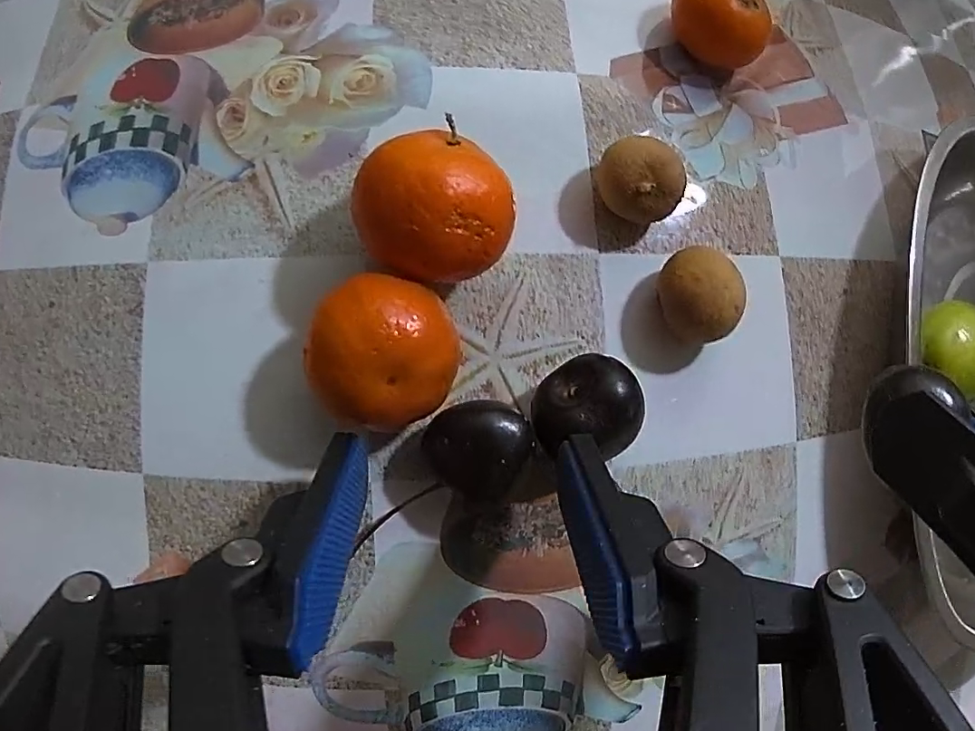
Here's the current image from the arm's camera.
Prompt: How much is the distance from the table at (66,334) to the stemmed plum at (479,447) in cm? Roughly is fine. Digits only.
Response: 13

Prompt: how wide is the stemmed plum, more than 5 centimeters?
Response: No

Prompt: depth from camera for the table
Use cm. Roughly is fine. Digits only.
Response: 14

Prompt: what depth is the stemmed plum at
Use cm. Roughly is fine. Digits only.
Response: 12

